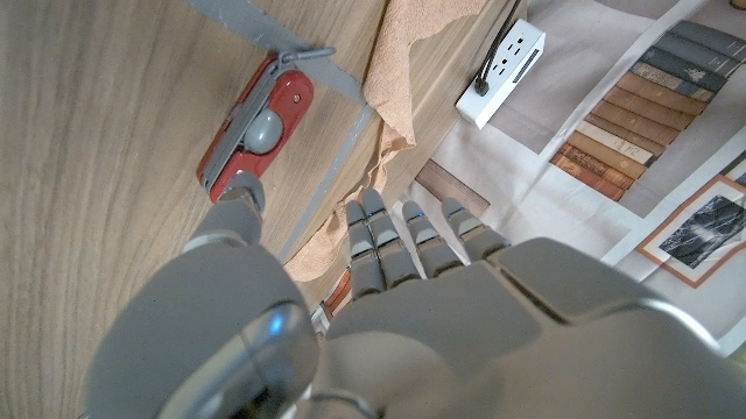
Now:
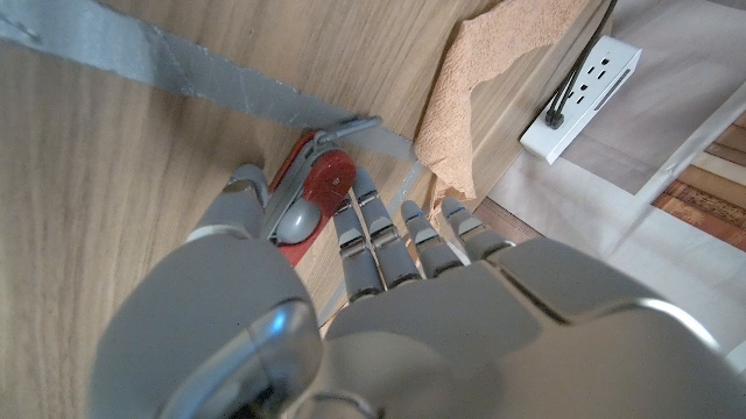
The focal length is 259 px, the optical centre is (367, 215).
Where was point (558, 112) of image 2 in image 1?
[484, 79]
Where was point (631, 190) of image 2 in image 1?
[536, 150]
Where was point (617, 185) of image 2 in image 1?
[527, 146]
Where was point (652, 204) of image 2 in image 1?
[549, 161]
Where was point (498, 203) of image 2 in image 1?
[439, 164]
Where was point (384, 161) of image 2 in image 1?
[337, 99]
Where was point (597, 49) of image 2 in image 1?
[514, 29]
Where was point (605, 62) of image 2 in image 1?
[520, 41]
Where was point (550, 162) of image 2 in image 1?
[480, 127]
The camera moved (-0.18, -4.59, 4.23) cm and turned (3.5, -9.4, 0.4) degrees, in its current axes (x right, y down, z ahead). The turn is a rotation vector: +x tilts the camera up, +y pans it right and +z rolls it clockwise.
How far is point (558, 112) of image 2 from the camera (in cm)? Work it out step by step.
Match in image 1: (484, 79)
Lens distortion: small, but non-square pixels can throw off triangulation
Estimated depth ≈ 30.7 cm
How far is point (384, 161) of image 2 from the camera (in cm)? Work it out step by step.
Match in image 1: (337, 99)
Lens distortion: small, but non-square pixels can throw off triangulation
Estimated depth ≈ 21.2 cm
